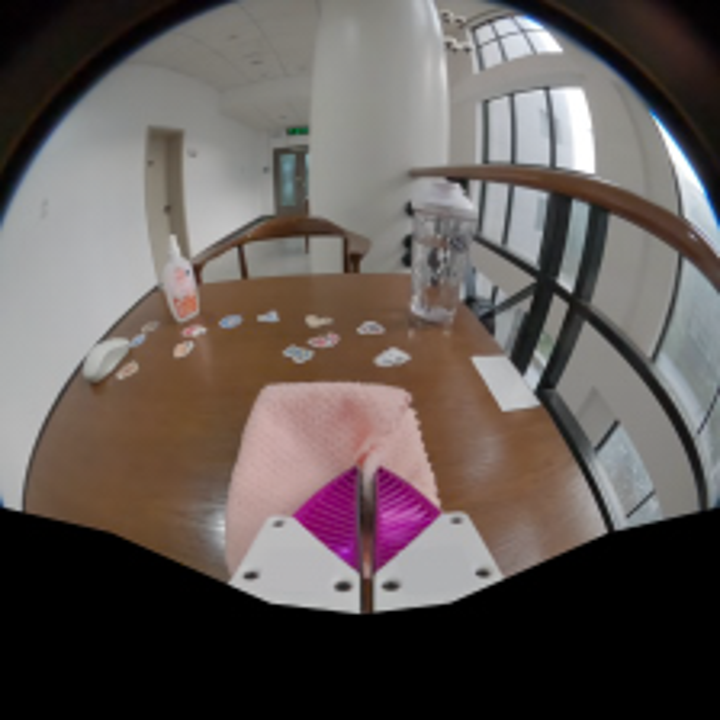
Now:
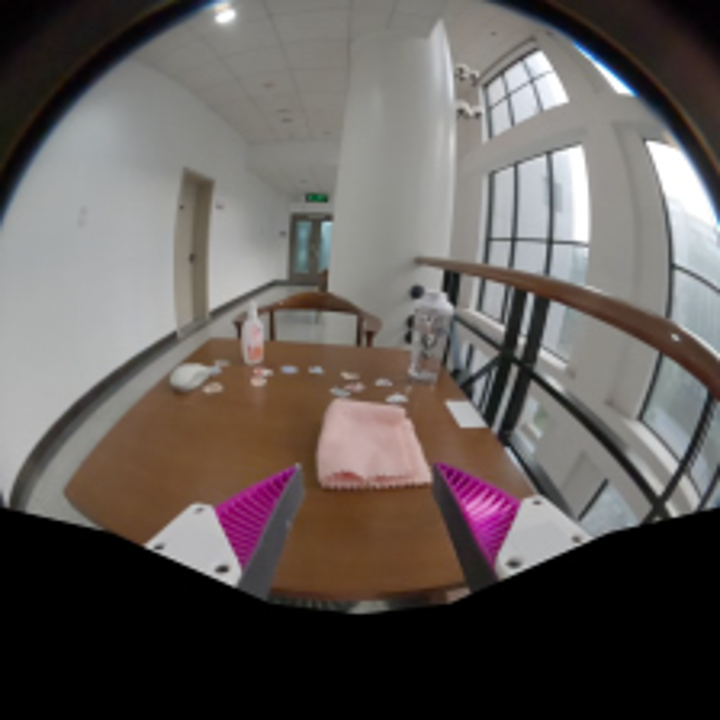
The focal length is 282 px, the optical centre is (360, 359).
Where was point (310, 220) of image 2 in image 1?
[293, 152]
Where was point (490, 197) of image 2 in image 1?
[485, 122]
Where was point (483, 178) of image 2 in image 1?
[477, 105]
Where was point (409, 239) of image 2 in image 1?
[400, 151]
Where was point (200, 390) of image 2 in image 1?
[114, 376]
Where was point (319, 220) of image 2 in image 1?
[303, 152]
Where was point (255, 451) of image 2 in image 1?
[152, 488]
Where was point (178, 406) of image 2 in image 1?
[88, 407]
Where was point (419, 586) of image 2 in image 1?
out of view
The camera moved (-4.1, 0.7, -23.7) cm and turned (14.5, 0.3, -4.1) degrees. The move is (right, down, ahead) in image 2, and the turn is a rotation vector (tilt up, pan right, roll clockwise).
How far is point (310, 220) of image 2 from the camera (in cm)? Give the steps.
Match in image 1: (293, 152)
Lens distortion: too large to triangulate
Depth by eye ≈ 701.1 cm
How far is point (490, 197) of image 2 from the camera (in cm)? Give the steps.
Match in image 1: (485, 122)
Lens distortion: too large to triangulate
Depth by eye ≈ 487.3 cm
